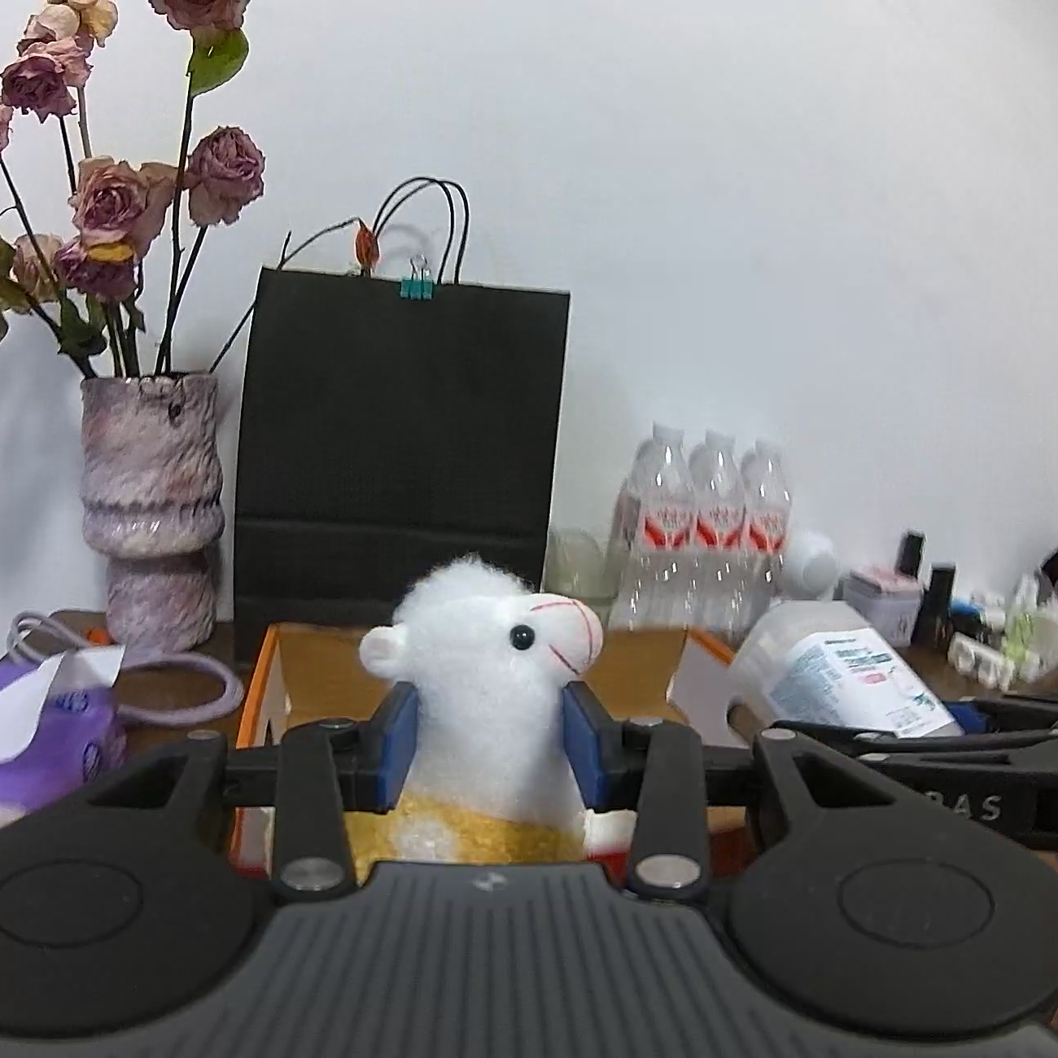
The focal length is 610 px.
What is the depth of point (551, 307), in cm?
44.4
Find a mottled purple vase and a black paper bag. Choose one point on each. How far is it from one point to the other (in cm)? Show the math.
Mottled purple vase: pixel (150, 505), depth ≈ 42.5 cm
Black paper bag: pixel (408, 424), depth ≈ 46.1 cm
Gap across the image ≈ 21.3 cm
Depth gap = 46.1 - 42.5 = 3.6 cm
Straight-line distance = sqrt(gap across the image^2 + depth gap^2) = sqrt(21.3^2 + 3.6^2) = 21.6 cm
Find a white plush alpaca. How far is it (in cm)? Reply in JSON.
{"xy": [487, 651], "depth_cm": 14.0}
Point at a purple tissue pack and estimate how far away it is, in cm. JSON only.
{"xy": [9, 748], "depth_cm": 19.6}
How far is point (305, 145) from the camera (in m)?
0.469
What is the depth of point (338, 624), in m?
0.481
